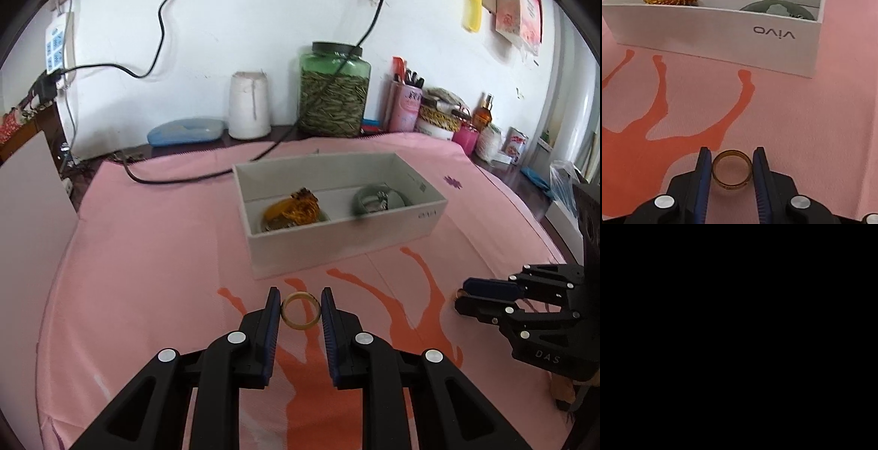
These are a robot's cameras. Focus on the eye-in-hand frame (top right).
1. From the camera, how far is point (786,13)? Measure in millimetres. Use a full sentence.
From where the picture was taken, point (786,13) is about 175 millimetres away.
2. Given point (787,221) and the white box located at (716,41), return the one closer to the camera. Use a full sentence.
Comparing point (787,221) and the white box located at (716,41), the smaller distance from the camera belongs to point (787,221).
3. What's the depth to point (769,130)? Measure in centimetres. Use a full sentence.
The depth of point (769,130) is 14.4 centimetres.
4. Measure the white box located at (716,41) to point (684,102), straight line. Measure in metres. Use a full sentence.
The white box located at (716,41) and point (684,102) are 0.048 metres apart.
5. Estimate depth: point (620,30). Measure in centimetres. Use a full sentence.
In this image, the depth of point (620,30) is roughly 19.6 centimetres.
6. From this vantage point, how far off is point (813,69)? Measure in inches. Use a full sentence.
The distance between the lens and point (813,69) is 6.2 inches.
